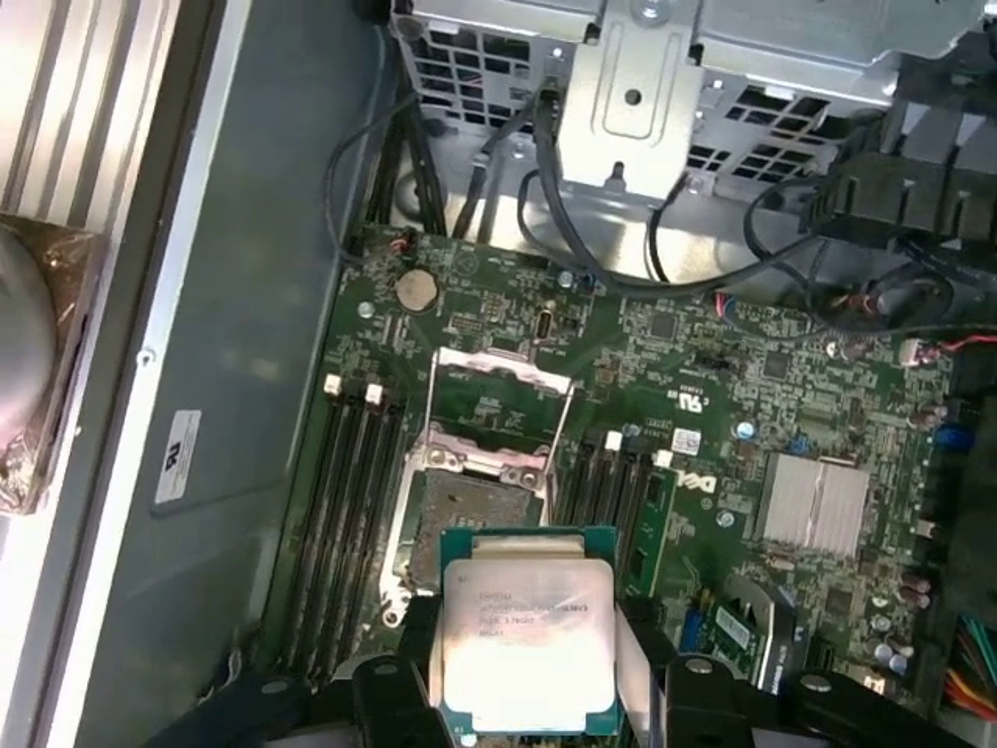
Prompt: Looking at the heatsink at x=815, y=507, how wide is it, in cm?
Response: 4.7 cm

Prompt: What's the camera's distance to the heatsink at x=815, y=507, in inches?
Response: 11.4 in

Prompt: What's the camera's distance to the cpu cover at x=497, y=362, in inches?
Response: 12.1 in

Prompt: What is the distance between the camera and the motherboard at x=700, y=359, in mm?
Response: 303 mm

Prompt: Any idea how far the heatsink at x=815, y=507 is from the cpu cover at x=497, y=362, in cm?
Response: 16.6 cm

